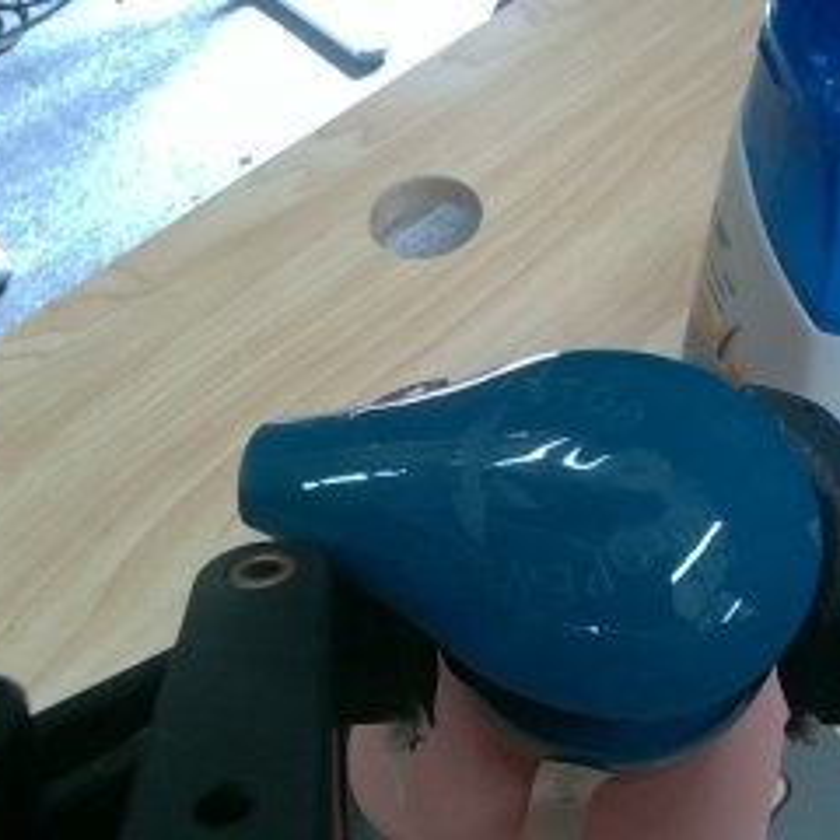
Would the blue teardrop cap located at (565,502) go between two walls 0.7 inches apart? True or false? false
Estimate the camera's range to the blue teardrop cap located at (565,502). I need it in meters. 0.073 meters
